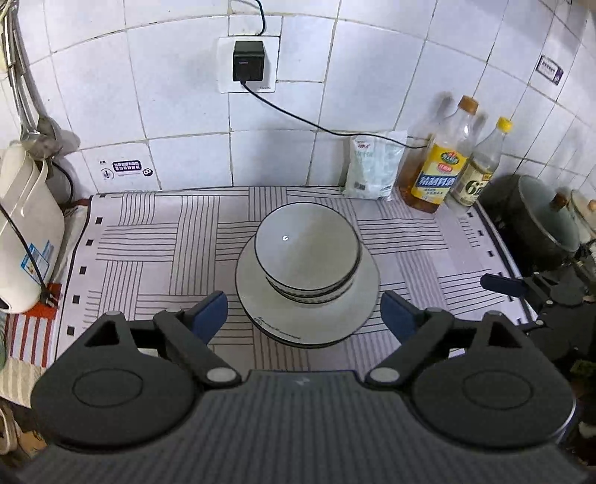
(1) Say the depth of the point at (285, 210). No need to be exact. Use a full sentence.
Solution: The point at (285, 210) appears at a camera distance of 14 inches.
(2) Can you see whether the white pouch near (373, 168) or the point at (377, 285) is farther from the camera? Use a full sentence.
Solution: For the white pouch near (373, 168) versus the point at (377, 285), the deeper object is the white pouch near (373, 168).
(3) The point at (177, 183) is how far from the camera? No need to be exact. Use a full sentence.
Solution: Along the camera's viewing axis, the point at (177, 183) is 20 inches out.
(4) Between the point at (235, 20) and the point at (338, 193), which is further from where the shot was taken? Use a full sentence.
Solution: Of the point at (338, 193) and the point at (235, 20), the more remote from the camera is the point at (338, 193).
(5) Between the point at (152, 431) and the point at (223, 12), which is at greater depth? Use a full sentence.
Solution: Comparing the point at (223, 12) and the point at (152, 431), the more distant object is the point at (223, 12).
